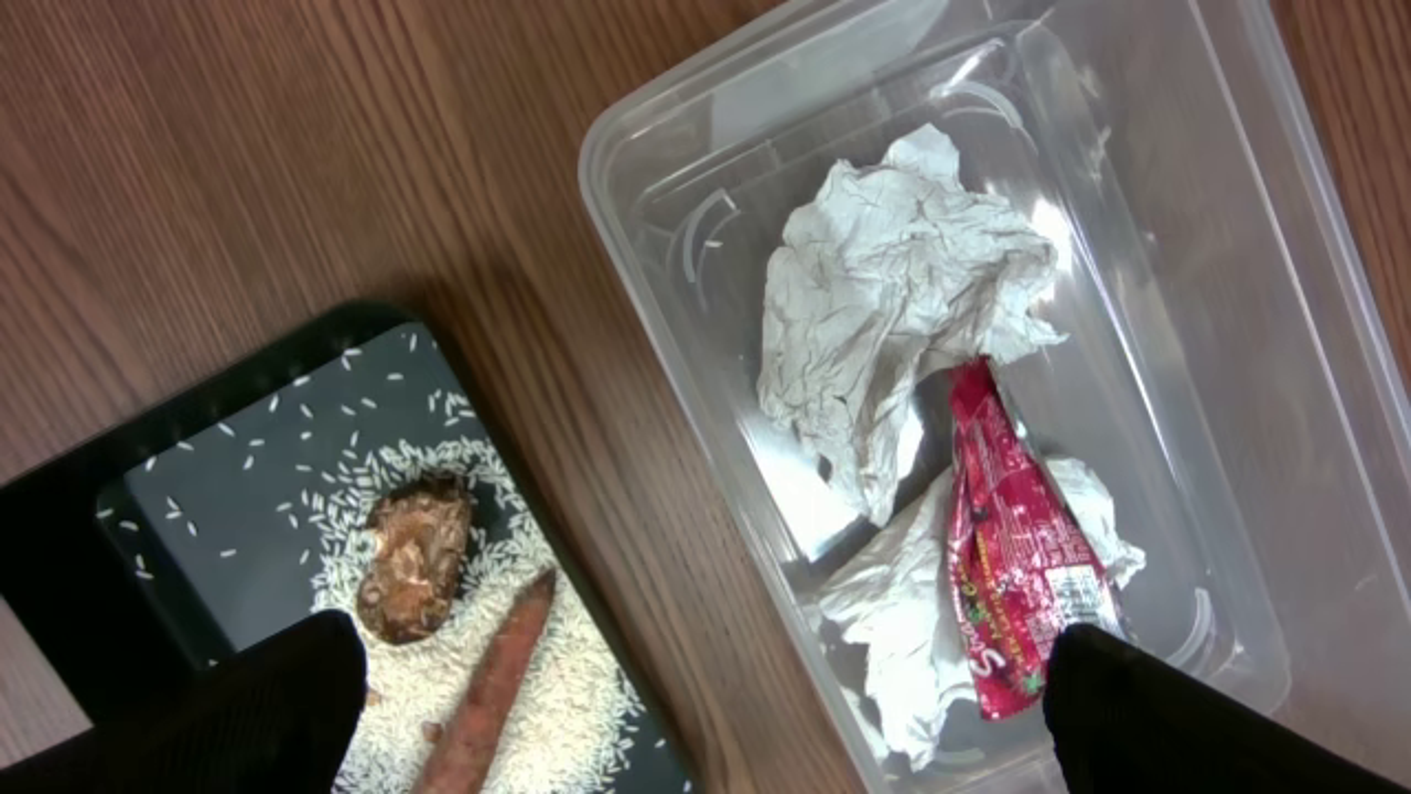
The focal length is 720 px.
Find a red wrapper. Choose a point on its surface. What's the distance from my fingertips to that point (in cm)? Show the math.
Where the fingertips would meet: pixel (700, 652), depth ≈ 9.5 cm
Red wrapper: pixel (1026, 572), depth ≈ 27.1 cm
Ahead = object depth - fingertip depth = 27.1 - 9.5 = 17.6 cm
Right of the fingertips ≈ 12.2 cm
Down from the fingertips ≈ 3.2 cm
Distance = √(ahead² + right² + down²) = √(17.6² + 12.2² + 3.2²) = 21.7 cm
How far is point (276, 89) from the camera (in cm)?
28.1
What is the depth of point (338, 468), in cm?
29.7
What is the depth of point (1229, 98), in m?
0.206
